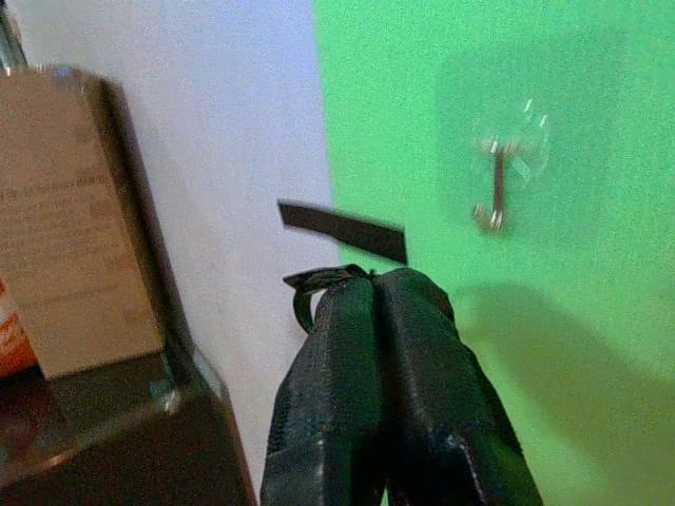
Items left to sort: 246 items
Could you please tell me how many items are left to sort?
There are 246 items left to sort.
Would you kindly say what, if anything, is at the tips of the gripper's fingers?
There appears to be a thin black strap-like piece with a small loop at the fingertips.
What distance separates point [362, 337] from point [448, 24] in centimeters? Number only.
10.3
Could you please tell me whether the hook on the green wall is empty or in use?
Empty, nothing hanging
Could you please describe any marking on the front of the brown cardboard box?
It has faint, blurry lines of what looks like printed text.
